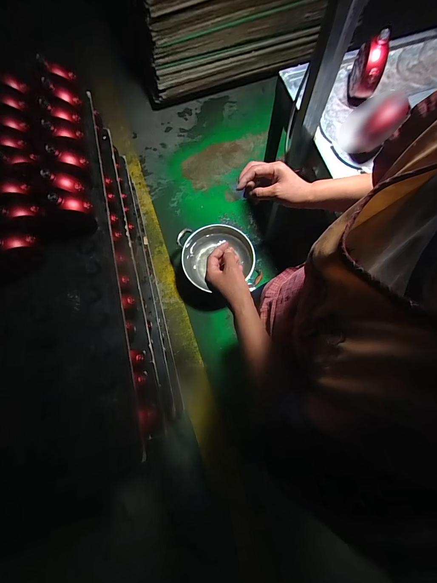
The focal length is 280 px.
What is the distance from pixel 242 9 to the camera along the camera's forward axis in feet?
4.639

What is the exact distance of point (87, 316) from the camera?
791 millimetres

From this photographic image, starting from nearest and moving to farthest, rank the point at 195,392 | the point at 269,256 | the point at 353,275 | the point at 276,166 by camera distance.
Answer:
the point at 353,275
the point at 276,166
the point at 195,392
the point at 269,256

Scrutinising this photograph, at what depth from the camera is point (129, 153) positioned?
5.363 ft

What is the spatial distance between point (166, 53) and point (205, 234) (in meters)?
1.033

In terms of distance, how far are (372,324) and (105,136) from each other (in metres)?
1.337

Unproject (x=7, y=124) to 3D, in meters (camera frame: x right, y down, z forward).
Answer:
(-0.615, -0.487, 0.804)

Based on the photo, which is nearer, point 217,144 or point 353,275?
point 353,275

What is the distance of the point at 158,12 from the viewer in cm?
129.9

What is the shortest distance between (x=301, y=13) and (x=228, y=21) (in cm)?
39.9

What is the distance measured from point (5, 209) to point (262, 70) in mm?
1736

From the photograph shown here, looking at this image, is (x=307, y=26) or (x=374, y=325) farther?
(x=307, y=26)

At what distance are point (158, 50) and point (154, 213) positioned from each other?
840mm

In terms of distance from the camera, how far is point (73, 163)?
30.79 inches

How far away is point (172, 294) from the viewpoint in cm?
141.9

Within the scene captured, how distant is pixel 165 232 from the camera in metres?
1.551

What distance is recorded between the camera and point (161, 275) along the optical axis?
4.774 feet

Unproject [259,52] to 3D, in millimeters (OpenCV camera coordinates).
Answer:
(241, -1398, 1616)

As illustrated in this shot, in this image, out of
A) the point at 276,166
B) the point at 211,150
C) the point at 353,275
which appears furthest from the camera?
the point at 211,150

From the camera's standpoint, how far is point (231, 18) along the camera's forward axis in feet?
4.698

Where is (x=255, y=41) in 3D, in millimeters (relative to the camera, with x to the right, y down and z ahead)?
(208, -1413, 1558)

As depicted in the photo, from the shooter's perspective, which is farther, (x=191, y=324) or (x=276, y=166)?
(x=191, y=324)

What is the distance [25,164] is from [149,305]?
612 mm
